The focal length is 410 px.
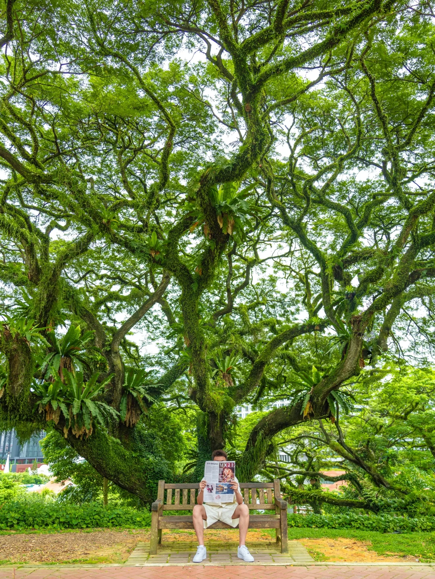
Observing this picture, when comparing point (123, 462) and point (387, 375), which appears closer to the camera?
point (123, 462)

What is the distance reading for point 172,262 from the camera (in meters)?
8.00

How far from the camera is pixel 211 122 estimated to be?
424 inches

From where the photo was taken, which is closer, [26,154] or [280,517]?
[280,517]

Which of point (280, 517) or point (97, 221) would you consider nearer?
point (280, 517)

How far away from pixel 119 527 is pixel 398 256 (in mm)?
7535

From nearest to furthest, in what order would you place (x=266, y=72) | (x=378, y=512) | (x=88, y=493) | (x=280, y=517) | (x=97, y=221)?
(x=280, y=517) → (x=266, y=72) → (x=97, y=221) → (x=378, y=512) → (x=88, y=493)

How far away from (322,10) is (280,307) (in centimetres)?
933

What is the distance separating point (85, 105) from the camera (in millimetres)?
9430

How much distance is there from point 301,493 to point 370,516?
594 cm

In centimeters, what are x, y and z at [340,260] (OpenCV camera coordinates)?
(304, -73, 1020)

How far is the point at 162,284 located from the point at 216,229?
426 cm

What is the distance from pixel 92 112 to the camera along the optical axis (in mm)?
9547

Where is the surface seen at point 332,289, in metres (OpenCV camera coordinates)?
(3.04, 0.00, 10.95)

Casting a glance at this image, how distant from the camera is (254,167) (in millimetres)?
8055

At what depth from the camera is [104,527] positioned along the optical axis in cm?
679

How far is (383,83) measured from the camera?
29.3 ft

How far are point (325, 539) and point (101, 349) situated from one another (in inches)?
270

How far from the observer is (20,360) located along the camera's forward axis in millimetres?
6371

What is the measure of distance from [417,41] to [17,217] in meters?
9.17

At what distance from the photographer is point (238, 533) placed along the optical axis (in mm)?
6242

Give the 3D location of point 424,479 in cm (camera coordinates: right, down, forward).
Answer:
(335, 308, 669)

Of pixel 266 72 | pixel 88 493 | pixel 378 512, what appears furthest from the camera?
pixel 88 493
